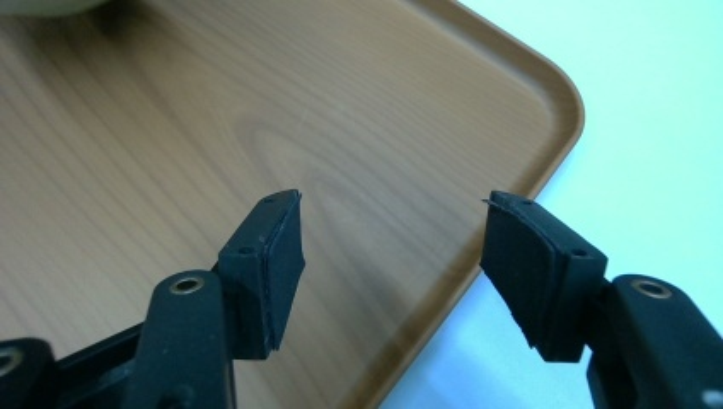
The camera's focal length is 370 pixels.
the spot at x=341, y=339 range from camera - 12.5 centimeters
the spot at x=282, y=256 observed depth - 8.2 centimeters
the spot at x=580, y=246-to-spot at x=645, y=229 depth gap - 7.9 centimeters
